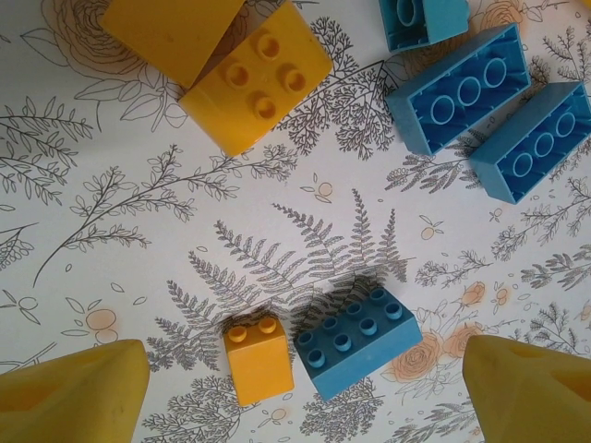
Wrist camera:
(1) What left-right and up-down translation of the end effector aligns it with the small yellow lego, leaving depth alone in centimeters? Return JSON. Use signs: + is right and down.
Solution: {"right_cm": -2.4, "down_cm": 7.4}
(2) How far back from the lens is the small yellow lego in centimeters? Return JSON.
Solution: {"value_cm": 18.6}
